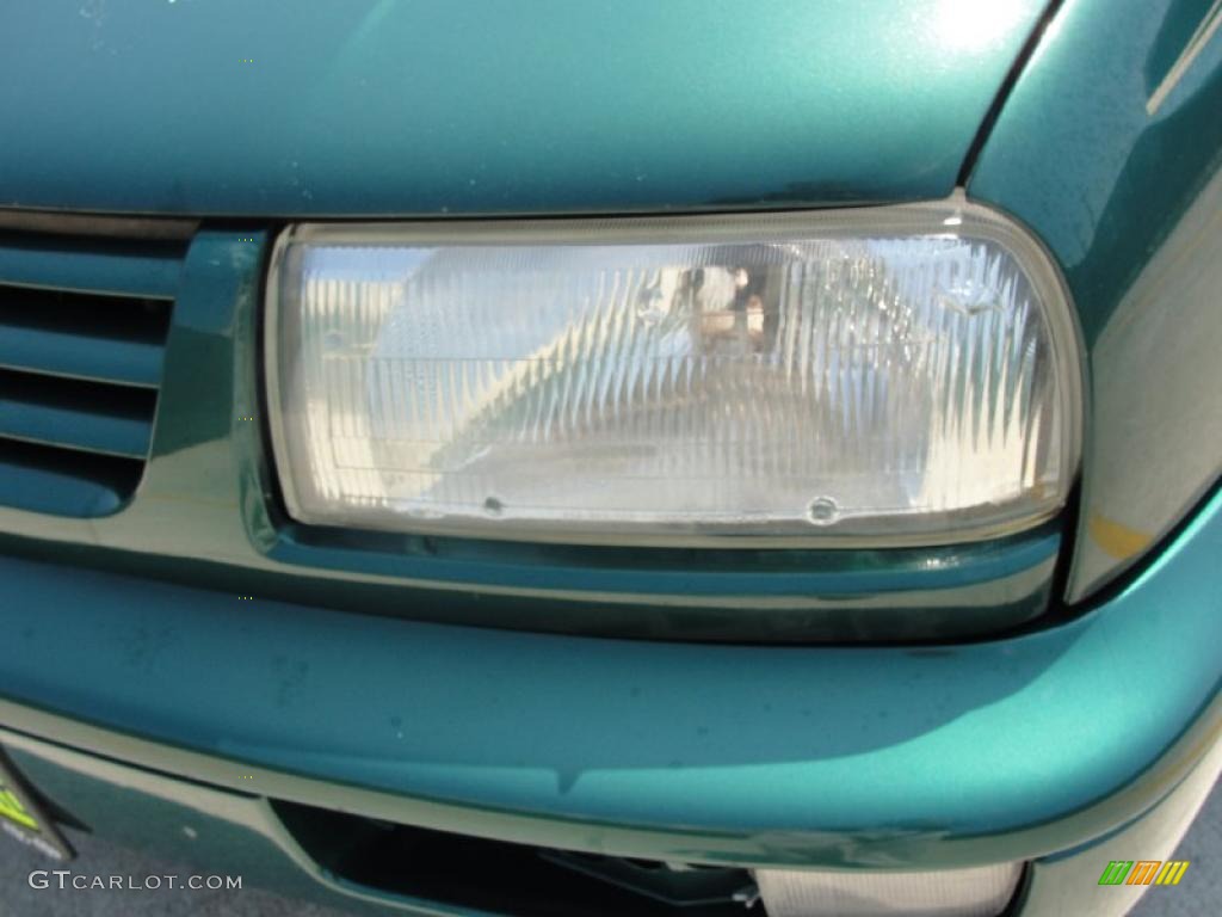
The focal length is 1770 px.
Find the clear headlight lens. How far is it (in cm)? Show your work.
Location: (676, 379)
Edges: (272, 373), (1079, 379)
Apparent span = sqrt((1079 - 272)**2 + (379 - 373)**2) = 807 px
Actual span ~ 35.0 cm
Distance from the camera = focal length * actual span / apparent span = 1770 * 35.0 / 807 = 76.8 cm
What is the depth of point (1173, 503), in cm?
78.0
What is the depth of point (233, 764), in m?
0.83
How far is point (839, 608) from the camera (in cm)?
77.8
